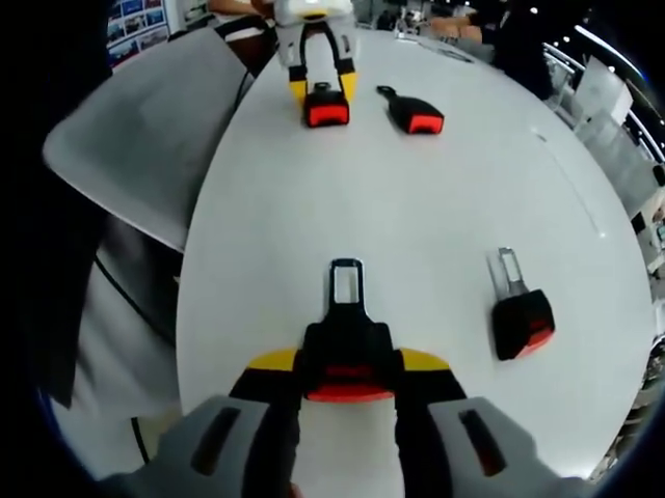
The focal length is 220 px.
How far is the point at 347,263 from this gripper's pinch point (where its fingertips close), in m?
0.06

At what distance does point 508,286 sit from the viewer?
0.458 feet

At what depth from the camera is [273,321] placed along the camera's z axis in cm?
13.6

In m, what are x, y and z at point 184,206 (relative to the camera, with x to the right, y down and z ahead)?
(-0.162, -0.050, 0.184)

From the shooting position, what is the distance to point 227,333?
0.433ft

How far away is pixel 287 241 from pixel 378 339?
0.315ft

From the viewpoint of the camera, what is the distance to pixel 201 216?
6.88 inches

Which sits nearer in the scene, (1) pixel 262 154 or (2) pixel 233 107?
(1) pixel 262 154

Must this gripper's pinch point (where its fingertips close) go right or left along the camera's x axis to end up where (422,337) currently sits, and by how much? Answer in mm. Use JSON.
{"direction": "right", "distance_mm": 50}

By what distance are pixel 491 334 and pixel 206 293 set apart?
218mm

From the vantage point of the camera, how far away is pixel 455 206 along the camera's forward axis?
17.5 cm

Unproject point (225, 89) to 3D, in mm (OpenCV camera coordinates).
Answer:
(-205, -298, 272)

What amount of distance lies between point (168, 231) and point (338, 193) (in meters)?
0.17

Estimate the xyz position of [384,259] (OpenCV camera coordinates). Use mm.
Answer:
(32, 3, 154)

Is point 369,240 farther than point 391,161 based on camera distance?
No

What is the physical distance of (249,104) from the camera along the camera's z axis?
0.27m

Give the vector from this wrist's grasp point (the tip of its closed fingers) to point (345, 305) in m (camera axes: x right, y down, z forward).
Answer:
(0.000, -0.030, 0.012)

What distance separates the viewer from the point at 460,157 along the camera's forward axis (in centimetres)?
20.7

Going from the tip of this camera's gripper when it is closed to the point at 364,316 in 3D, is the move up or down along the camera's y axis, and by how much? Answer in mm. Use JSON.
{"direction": "up", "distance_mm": 24}

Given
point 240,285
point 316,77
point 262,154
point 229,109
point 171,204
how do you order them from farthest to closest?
point 316,77 → point 229,109 → point 262,154 → point 171,204 → point 240,285

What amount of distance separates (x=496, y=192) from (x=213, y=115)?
1.308ft

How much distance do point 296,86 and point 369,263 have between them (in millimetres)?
233

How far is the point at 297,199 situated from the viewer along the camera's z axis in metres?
0.18

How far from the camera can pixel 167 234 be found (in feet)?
0.53

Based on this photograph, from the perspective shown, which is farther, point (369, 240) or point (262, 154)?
point (262, 154)

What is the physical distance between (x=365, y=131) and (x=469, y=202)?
0.14 meters

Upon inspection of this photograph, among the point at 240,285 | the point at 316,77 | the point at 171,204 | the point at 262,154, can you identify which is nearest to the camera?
the point at 240,285
